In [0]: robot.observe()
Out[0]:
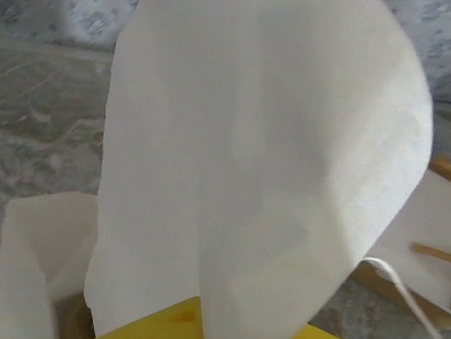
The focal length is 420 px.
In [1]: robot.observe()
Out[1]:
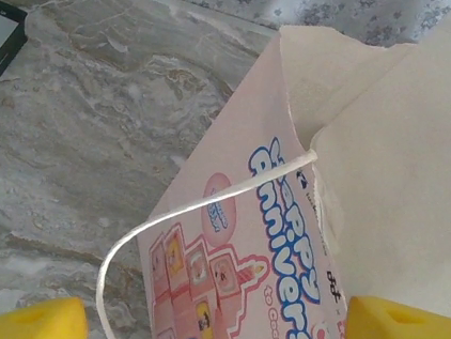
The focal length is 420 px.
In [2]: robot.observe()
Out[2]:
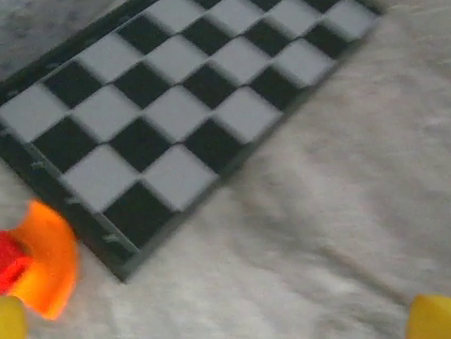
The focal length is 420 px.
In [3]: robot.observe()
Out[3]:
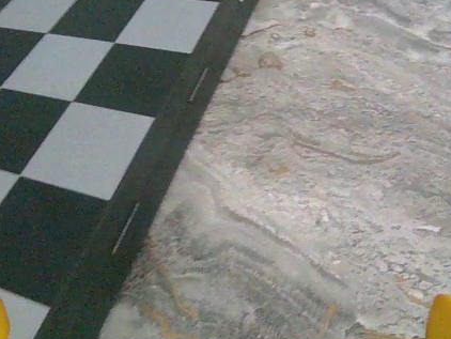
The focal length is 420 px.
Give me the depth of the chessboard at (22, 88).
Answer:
0.187 m
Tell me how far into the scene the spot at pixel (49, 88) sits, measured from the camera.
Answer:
0.185 m
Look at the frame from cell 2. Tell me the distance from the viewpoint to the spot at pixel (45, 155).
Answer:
0.307 m
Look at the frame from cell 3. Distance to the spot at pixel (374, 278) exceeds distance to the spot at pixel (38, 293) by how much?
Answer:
0.033 m
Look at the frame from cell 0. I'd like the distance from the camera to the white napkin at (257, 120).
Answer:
0.075 m
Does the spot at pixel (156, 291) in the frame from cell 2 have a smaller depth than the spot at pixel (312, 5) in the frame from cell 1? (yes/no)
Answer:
Yes
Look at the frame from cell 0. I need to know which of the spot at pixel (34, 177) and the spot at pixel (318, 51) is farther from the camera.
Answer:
The spot at pixel (34, 177)
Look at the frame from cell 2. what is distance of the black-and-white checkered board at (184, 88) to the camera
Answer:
0.348 m
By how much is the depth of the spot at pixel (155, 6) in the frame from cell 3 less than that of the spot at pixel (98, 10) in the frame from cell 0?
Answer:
0.350 m
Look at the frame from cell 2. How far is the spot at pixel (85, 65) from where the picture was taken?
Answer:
0.346 m
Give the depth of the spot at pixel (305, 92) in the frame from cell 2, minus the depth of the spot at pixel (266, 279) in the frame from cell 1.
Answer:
0.155 m
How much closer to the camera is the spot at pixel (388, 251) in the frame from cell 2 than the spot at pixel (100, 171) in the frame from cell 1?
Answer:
0.096 m
